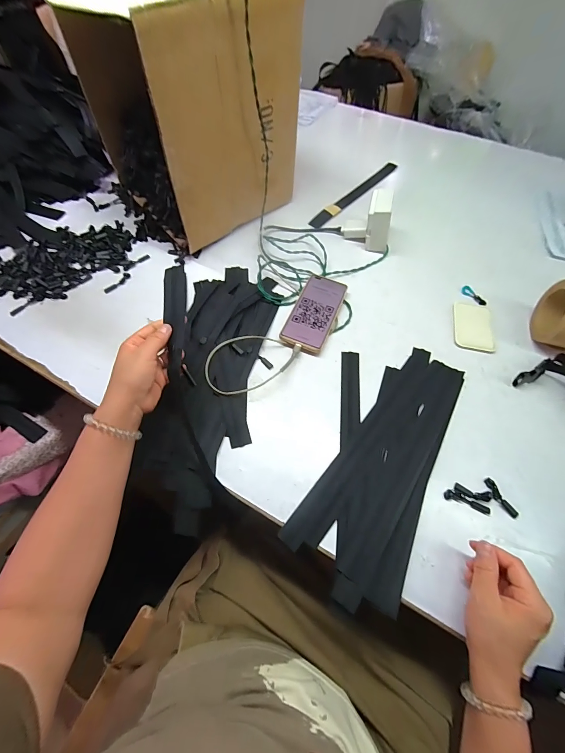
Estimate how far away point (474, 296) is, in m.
0.606
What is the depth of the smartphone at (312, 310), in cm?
57.0
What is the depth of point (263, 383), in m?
0.495
